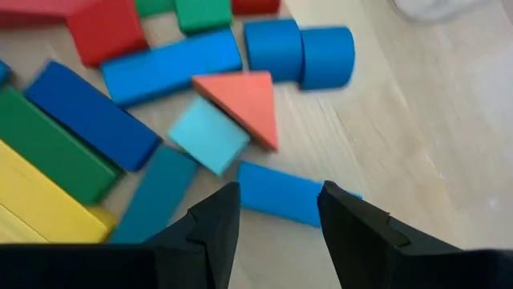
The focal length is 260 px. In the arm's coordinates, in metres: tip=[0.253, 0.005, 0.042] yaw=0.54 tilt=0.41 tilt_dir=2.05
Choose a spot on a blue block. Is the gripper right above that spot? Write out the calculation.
Blue block: at (280, 193)
Spot straight below the gripper: (274, 182)
Error right in the image ≈ 0.003 m
Error up in the image ≈ -0.007 m
Image right, in the arm's axes = (cos(yaw), sin(yaw)) = (cos(0.54), sin(0.54)) = (0.858, 0.514)
Image up, in the arm's axes = (-sin(yaw), cos(yaw)) = (-0.514, 0.858)
Move = error right * image right + error up * image up = 0.003 * (0.858, 0.514) + (-0.007) * (-0.514, 0.858) = (0.006, -0.004) m
New position = tip + move = (0.253, 0.005) + (0.006, -0.004) = (0.259, 0.001) m
Length of the move = sqrt(0.006^2 + (-0.004)^2) = 0.007 m
Lined up (within 0.02 m)? 0.007 < 0.02, so yes
